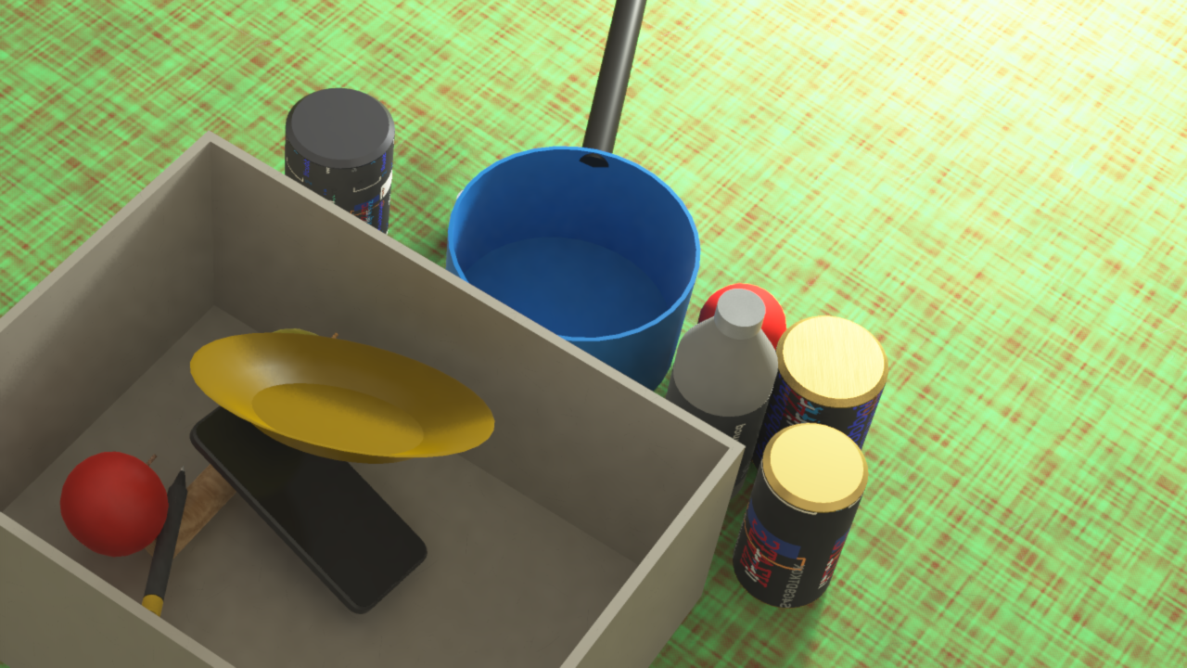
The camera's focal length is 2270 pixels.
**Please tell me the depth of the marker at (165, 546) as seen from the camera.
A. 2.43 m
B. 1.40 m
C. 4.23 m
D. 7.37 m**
B. 1.40 m

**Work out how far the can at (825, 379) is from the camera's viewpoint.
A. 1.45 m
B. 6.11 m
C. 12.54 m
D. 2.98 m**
A. 1.45 m

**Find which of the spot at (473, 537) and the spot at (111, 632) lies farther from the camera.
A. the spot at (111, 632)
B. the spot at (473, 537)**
B. the spot at (473, 537)

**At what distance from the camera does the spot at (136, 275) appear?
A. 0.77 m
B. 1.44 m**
B. 1.44 m

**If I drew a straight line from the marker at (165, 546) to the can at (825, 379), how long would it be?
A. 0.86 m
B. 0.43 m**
B. 0.43 m

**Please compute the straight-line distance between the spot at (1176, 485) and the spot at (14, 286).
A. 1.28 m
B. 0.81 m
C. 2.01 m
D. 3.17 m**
B. 0.81 m

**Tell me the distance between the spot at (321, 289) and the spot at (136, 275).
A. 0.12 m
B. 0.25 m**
A. 0.12 m

